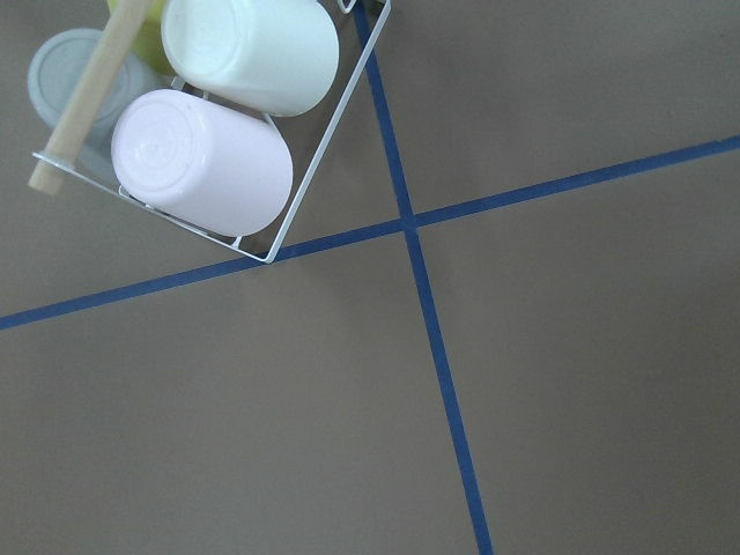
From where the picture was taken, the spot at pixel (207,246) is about 16.8 in away.
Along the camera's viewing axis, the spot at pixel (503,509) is 15.3 in out.
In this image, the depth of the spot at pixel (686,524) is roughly 14.7 in.
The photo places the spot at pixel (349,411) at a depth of 15.9 in.
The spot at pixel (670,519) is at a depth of 14.8 in.
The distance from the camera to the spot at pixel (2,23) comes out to 18.3 in.
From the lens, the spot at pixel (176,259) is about 16.9 in away.
